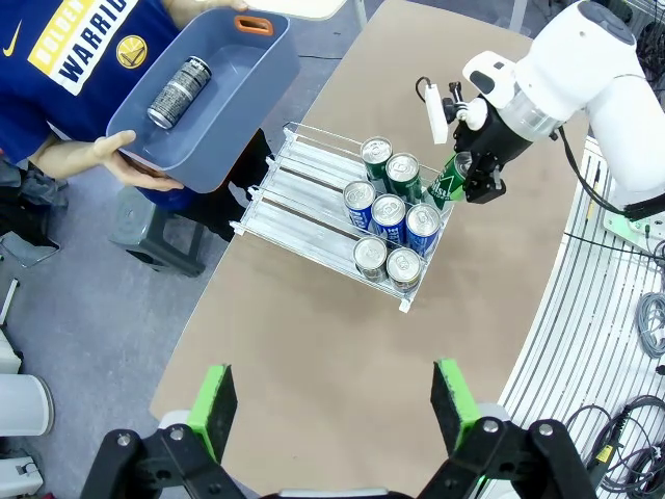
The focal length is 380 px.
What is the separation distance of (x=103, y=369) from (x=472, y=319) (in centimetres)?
188.8

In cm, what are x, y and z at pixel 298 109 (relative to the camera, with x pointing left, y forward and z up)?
(18.5, 191.1, 77.0)

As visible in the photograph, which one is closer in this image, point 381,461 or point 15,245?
point 381,461

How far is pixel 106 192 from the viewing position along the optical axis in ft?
6.52

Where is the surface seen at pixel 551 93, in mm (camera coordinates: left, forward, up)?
(-227, 318, 166)

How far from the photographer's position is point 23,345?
1.83 meters

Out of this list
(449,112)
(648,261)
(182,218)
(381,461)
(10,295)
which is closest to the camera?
(449,112)

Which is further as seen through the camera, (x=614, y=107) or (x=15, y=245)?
(x=15, y=245)

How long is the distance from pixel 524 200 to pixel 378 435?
51.4cm

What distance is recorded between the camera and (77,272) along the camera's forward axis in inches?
73.85

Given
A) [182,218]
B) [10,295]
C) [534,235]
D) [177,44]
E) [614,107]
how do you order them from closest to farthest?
[614,107] < [177,44] < [534,235] < [182,218] < [10,295]

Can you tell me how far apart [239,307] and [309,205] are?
0.24 m

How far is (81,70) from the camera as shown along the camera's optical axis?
0.46 meters

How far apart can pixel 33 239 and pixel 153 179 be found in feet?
6.25

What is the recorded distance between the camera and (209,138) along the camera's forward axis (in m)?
0.49

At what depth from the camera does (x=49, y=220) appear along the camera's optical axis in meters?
2.04

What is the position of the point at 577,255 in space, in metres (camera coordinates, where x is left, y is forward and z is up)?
(-0.561, 0.734, -0.005)

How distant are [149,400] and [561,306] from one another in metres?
1.78

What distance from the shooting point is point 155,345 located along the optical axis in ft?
5.49

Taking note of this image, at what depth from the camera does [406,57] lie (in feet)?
2.58

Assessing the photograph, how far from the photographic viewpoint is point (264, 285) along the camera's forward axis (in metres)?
0.71

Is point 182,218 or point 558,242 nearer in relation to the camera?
point 558,242

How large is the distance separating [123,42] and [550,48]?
63.1 cm
